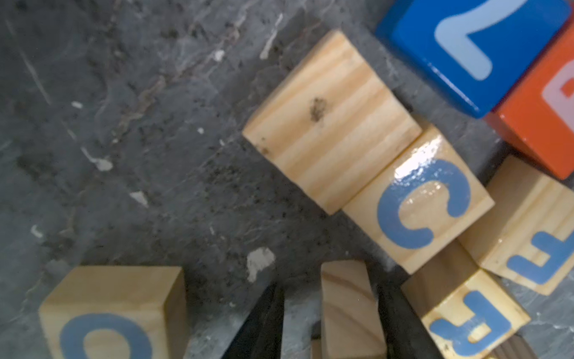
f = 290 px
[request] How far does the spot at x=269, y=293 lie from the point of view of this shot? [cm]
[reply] Around 9.2 cm.
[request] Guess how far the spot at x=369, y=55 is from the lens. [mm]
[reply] Around 69 mm.
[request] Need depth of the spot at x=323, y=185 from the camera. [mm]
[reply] Around 70 mm.
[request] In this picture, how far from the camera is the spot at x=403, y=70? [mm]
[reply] Around 70 mm.
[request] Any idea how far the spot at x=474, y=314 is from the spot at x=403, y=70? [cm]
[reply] Around 7.4 cm.
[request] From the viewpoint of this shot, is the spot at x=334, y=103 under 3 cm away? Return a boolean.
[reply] False
